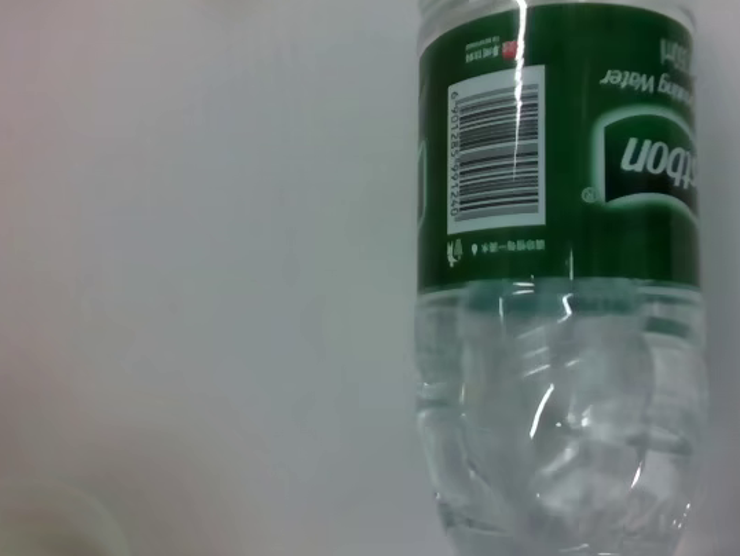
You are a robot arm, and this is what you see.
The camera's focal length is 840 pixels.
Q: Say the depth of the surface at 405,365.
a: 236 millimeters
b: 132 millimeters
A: a
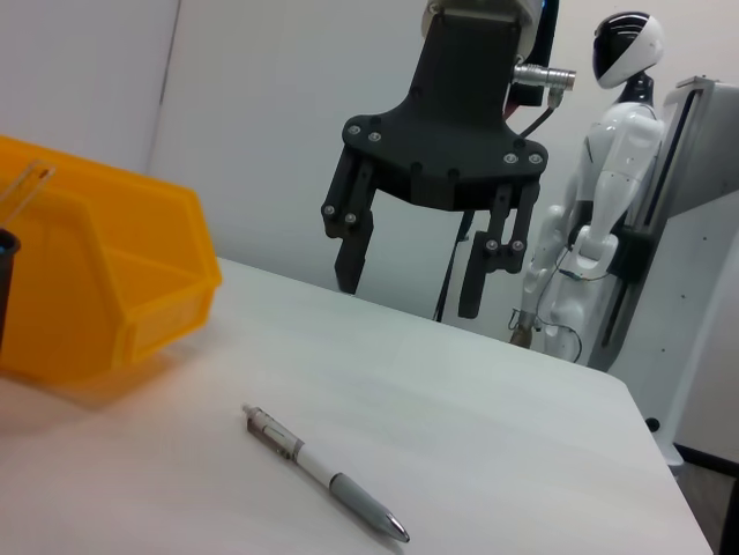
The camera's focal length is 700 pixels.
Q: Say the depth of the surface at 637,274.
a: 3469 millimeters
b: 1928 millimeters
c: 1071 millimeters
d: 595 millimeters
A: b
